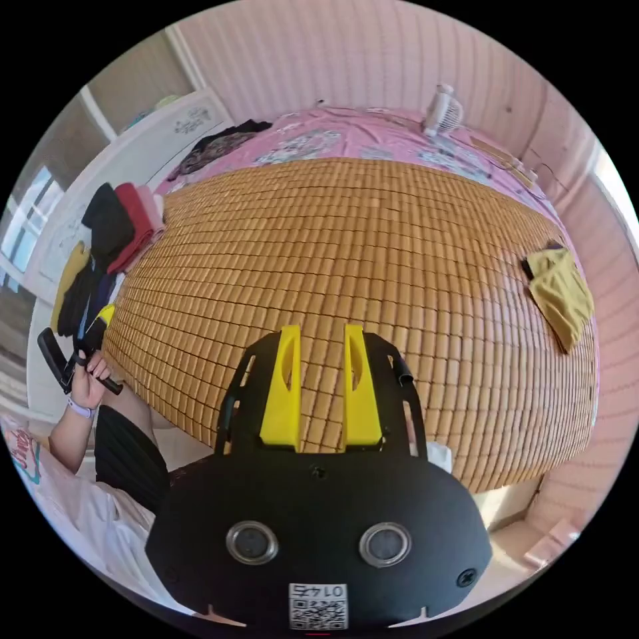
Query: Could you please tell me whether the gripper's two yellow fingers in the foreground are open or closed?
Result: The two yellow fingers are open, with a gap between them.
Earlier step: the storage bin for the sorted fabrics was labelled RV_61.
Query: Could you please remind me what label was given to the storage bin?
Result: It was labelled RV_61.
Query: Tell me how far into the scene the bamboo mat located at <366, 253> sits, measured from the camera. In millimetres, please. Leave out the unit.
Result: 343
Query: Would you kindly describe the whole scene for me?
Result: A wide fisheye view shows a bed covered with a brown tiled mat over a pink patterned sheet, with pink walls around it. Several pieces of fabric lie on the left side and a mustard-coloured one lies on the right. A black gripper with yellow fingers is in the foreground, and a person at the left is holding a similar-looking device.
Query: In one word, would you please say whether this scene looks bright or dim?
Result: Bright
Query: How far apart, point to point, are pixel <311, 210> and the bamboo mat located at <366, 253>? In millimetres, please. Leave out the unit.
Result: 188
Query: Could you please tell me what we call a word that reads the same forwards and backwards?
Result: A palindrome
